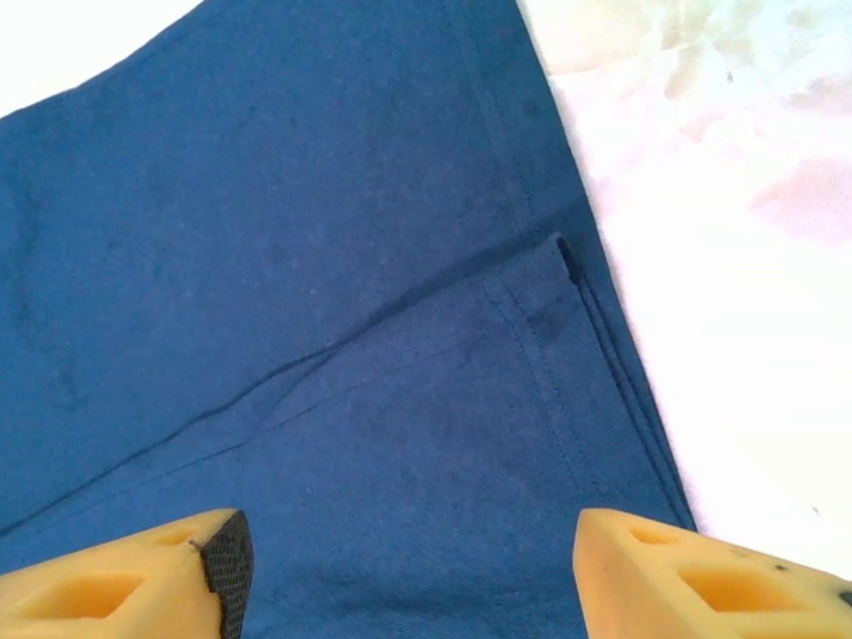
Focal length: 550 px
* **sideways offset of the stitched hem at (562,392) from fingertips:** 53 millimeters to the right
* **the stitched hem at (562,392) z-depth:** 192 millimeters
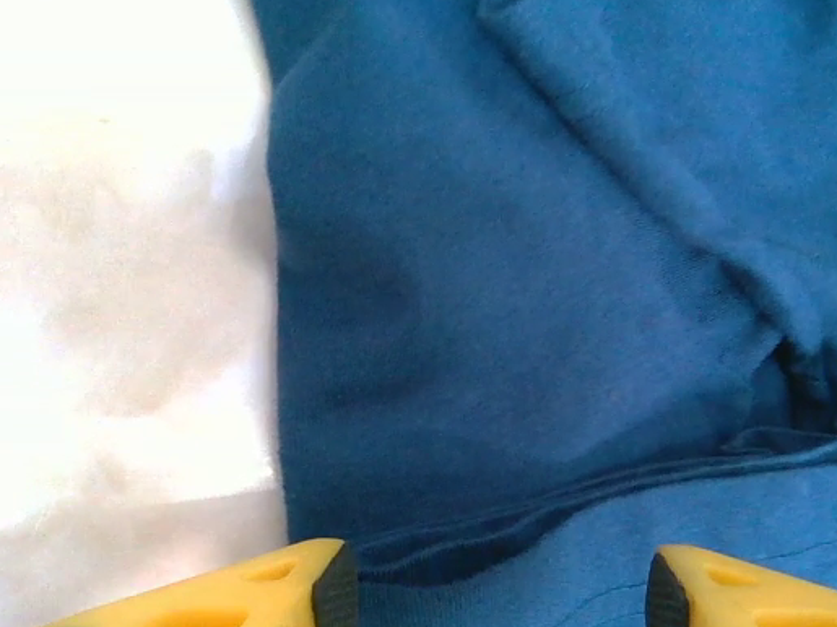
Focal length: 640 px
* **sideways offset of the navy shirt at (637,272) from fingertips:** 29 millimeters to the right
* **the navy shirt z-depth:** 137 millimeters
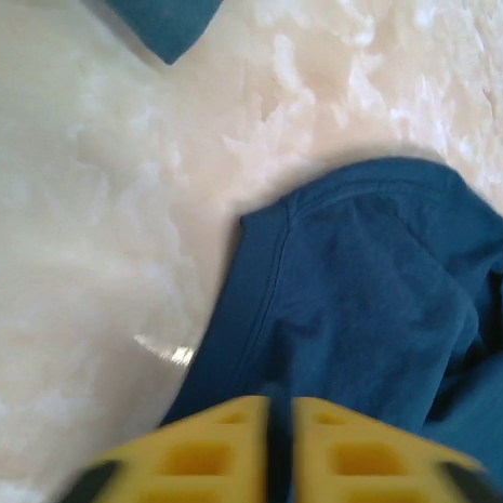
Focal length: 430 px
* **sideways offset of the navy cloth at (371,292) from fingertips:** 45 millimeters to the right
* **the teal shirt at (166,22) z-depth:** 132 millimeters
